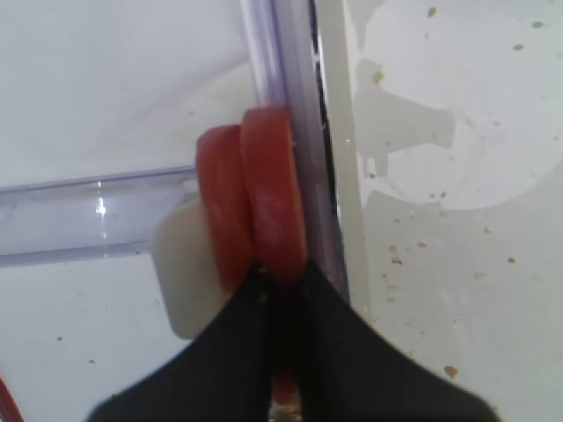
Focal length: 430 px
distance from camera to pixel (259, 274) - 4 in.
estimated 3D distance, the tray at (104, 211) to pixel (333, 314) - 5 in.
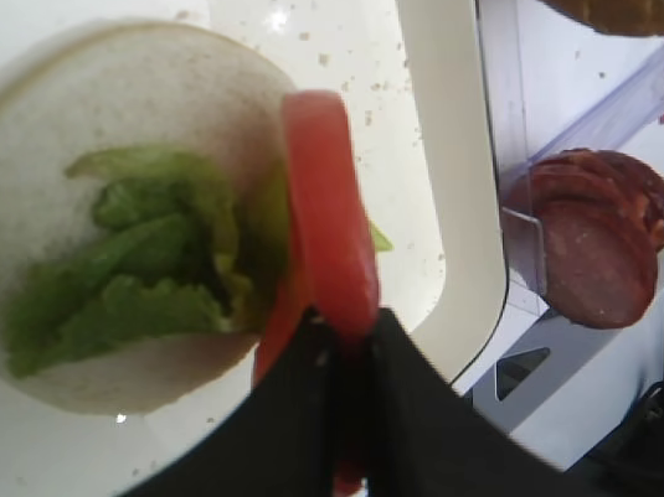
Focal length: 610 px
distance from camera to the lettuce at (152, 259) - 5 in.
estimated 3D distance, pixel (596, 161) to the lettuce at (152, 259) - 7 in.
